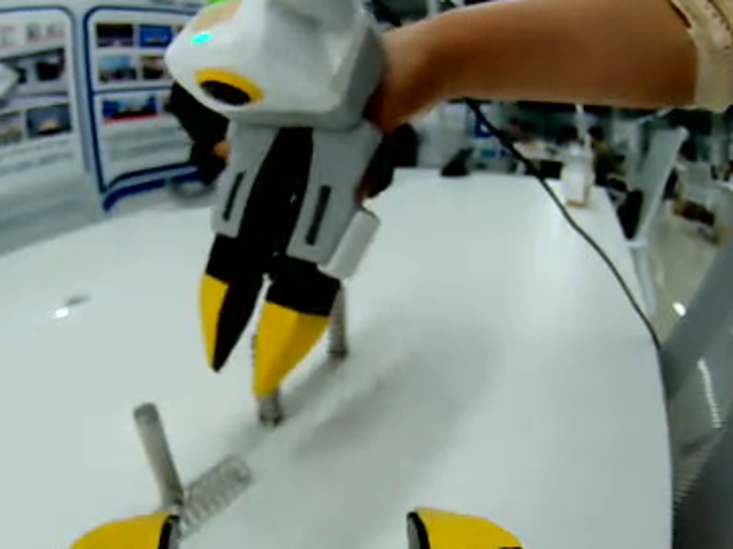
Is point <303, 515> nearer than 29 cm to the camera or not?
yes

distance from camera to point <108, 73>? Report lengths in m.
1.881 m

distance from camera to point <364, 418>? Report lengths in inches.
9.9 in

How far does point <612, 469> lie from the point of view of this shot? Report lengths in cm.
20.0 cm

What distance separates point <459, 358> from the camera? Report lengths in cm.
32.1 cm

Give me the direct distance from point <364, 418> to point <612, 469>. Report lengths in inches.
6.2 in

